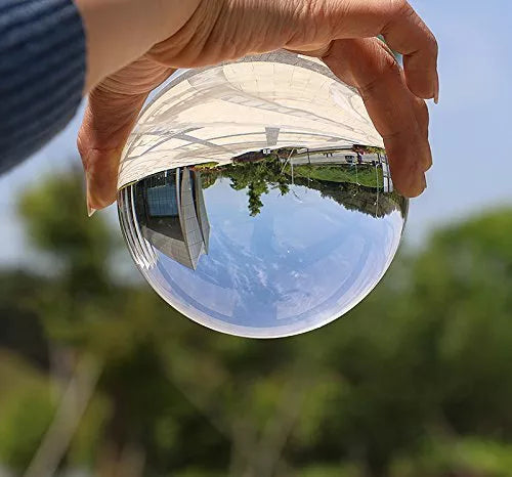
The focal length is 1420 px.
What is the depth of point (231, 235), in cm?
48.3
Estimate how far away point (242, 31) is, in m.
0.46
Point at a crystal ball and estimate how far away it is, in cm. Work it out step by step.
Position in the image: (259, 196)
Edges: (163, 85), (353, 306)
Span in the image = sqrt((353 - 163)**2 + (306 - 85)**2) = 291 px
Actual span ~ 10.0 cm
Depth = focal length * actual span / span in the image = 1420 * 10.0 / 291 = 48.8 cm
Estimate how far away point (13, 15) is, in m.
0.38
